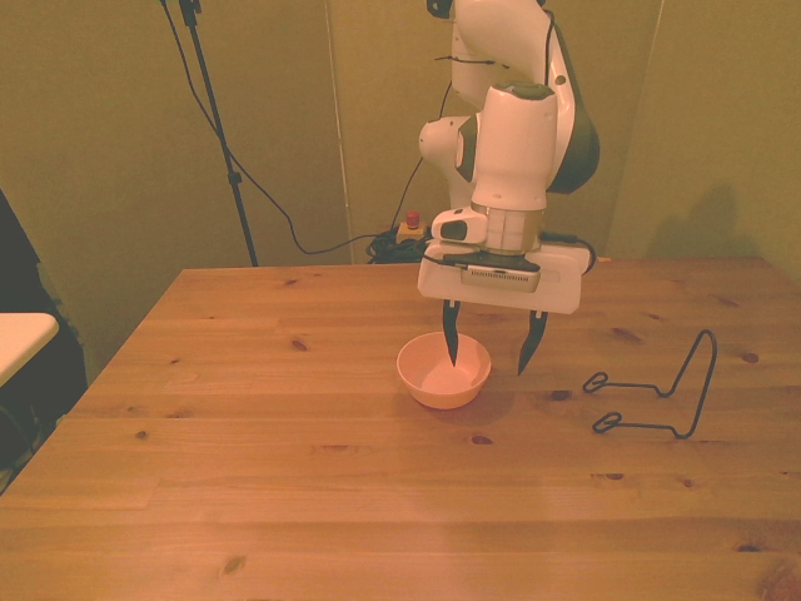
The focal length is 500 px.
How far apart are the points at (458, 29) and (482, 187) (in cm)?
30.5
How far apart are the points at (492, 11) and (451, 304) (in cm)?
39.6
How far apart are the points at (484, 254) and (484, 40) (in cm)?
32.7
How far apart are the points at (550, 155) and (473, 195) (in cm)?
9.3
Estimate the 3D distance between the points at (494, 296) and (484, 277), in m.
0.03
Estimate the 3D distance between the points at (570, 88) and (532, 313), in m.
0.30
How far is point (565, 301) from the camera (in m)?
0.59
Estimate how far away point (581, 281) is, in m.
0.58
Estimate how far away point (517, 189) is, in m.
0.54
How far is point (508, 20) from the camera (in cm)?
66.3
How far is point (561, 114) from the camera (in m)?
0.63
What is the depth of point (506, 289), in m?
0.60
